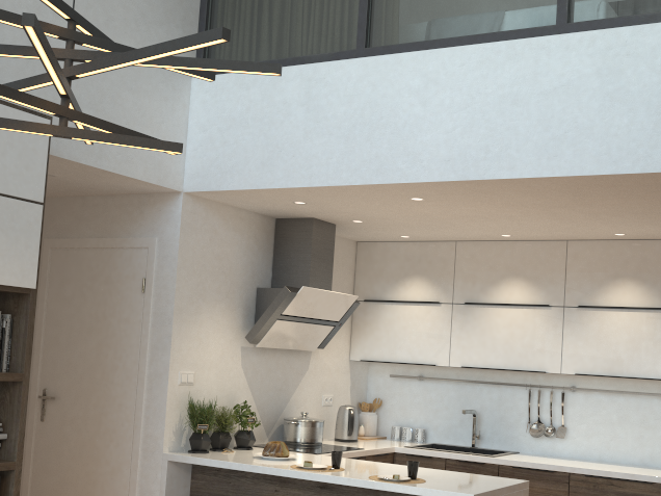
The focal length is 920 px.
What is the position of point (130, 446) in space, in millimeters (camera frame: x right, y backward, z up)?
(-1200, -5564, -1195)

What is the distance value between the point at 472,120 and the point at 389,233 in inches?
85.9

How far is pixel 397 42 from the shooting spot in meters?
5.01

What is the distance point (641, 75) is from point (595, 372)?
8.54 feet

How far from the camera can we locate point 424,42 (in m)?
4.90

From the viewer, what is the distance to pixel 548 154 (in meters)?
4.42

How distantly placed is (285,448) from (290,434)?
2.66 ft

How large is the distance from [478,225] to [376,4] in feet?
5.49

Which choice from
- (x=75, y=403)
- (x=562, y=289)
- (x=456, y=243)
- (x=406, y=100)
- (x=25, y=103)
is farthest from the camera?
(x=456, y=243)

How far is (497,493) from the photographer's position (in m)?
4.64

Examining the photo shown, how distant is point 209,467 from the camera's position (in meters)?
5.51

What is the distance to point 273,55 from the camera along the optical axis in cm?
544

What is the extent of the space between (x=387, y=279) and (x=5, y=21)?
5059 mm

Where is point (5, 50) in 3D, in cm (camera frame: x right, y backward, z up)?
(-82, -243, 50)

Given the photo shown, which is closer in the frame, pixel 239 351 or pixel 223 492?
pixel 223 492

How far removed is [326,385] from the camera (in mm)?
6965

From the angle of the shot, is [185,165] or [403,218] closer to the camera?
[185,165]

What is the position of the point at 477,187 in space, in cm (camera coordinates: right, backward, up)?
(77, -480, 31)

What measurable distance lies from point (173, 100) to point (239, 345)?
1.62 m

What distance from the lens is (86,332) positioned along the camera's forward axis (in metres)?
5.88

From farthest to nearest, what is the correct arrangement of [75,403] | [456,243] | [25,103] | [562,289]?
1. [456,243]
2. [562,289]
3. [75,403]
4. [25,103]

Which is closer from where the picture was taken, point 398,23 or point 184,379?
point 398,23

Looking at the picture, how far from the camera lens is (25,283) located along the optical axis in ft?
13.8
